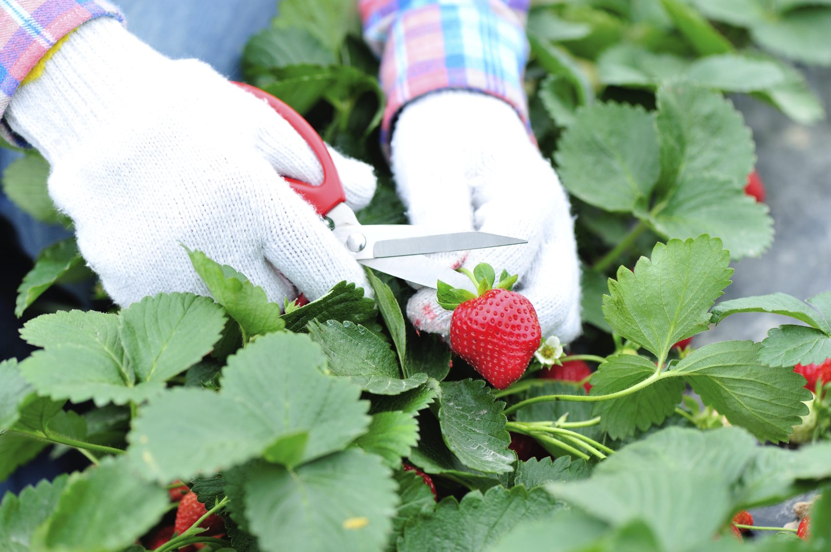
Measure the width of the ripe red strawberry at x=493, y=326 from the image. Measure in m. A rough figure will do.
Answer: In reality, the ripe red strawberry at x=493, y=326 is 0.04 meters wide.
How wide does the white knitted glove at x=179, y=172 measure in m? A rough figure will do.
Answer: Width-wise, the white knitted glove at x=179, y=172 comes in at 0.11 meters.
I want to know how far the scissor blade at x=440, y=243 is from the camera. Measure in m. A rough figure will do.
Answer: The distance between the camera and the scissor blade at x=440, y=243 comes out to 0.43 meters.
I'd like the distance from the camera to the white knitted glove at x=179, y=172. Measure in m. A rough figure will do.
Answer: The camera sees the white knitted glove at x=179, y=172 at a depth of 0.43 meters.
